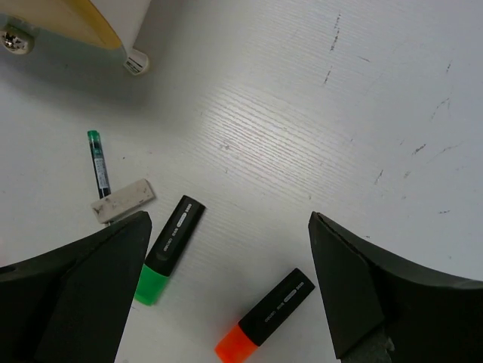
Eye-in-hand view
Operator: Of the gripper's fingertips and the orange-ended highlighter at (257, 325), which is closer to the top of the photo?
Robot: The gripper's fingertips
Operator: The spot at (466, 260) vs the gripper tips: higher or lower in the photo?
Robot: Lower
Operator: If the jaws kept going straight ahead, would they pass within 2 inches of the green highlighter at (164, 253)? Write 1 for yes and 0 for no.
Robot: 0
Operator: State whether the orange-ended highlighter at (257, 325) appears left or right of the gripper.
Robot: Right
